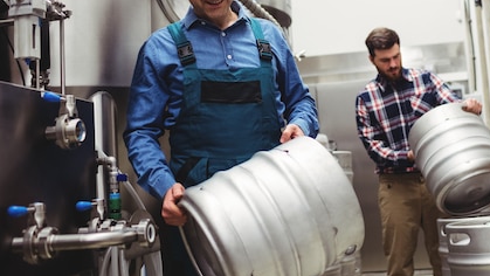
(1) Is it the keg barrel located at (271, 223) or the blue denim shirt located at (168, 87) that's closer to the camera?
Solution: keg barrel
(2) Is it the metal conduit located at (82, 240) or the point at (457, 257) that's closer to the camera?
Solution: metal conduit located at (82, 240)
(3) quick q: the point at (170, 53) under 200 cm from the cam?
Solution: no
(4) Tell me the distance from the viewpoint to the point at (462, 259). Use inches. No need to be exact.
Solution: 129
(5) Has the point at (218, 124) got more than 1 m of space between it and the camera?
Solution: yes
